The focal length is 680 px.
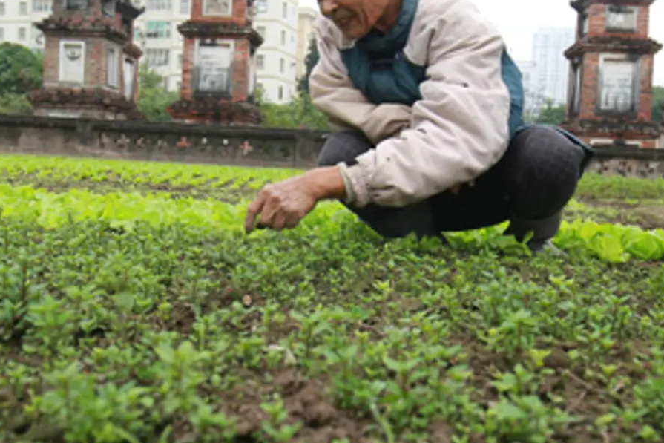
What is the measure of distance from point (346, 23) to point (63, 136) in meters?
12.9

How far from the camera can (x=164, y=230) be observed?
2.99 m

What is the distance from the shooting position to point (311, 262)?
243cm

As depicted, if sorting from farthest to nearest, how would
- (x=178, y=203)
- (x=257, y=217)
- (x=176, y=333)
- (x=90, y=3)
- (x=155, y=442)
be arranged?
(x=90, y=3)
(x=178, y=203)
(x=257, y=217)
(x=176, y=333)
(x=155, y=442)

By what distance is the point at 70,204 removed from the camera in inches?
148

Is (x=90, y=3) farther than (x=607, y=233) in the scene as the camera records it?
Yes

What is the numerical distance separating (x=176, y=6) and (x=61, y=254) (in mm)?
56186

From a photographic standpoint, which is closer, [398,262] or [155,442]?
[155,442]

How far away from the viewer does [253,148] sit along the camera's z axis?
1413 centimetres

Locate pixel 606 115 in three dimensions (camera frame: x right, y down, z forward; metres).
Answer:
(7.58, -2.94, 18.66)

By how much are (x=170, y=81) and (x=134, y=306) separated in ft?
187

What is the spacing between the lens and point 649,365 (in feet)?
5.09

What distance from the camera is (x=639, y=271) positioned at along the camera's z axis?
265 centimetres

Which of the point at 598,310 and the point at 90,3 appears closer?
the point at 598,310

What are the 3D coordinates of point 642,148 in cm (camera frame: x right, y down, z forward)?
(685, -162, 1495)

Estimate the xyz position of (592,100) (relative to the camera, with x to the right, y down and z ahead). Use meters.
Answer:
(7.16, -3.34, 18.54)

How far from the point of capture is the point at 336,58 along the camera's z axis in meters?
2.81

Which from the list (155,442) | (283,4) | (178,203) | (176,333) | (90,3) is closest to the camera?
(155,442)

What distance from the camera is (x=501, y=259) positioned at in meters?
2.67

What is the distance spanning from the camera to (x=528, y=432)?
4.01 ft

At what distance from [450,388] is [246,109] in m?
17.3

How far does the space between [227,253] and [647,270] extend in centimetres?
163

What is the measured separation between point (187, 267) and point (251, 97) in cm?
1709
